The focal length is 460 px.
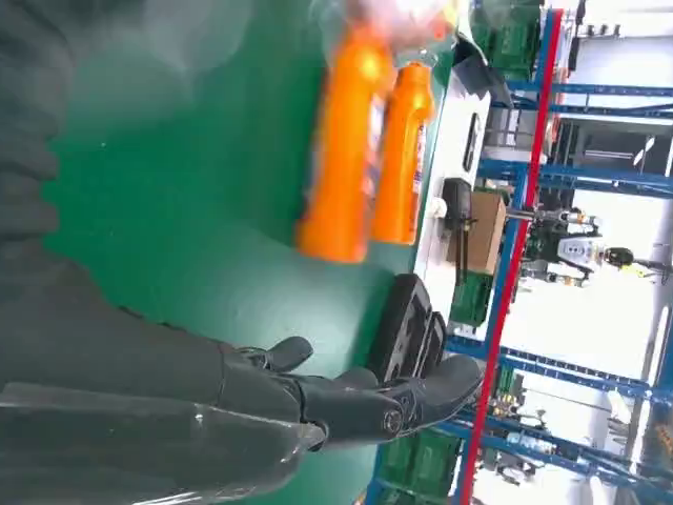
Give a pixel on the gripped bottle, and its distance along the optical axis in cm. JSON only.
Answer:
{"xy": [343, 148], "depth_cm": 49.2}

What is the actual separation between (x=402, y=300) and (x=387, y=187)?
0.264 meters

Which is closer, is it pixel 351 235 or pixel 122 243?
pixel 122 243

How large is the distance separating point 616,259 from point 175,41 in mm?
3971

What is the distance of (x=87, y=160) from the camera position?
0.283 metres

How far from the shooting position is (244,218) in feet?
1.418

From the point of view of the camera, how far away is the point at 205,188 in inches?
14.94

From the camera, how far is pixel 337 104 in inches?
19.20

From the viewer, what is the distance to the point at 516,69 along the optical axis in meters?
2.512

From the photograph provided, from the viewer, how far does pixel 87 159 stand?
0.283 metres

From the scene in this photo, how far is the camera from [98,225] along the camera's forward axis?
29.7cm

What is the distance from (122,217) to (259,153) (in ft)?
0.515

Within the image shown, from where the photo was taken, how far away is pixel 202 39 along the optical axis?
0.345m

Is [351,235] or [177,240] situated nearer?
[177,240]

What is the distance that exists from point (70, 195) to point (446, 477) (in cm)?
315.4

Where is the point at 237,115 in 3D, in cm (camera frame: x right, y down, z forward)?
(-8.4, -11.8, 39.6)

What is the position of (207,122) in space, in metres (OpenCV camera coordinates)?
(-0.101, -0.103, 0.367)
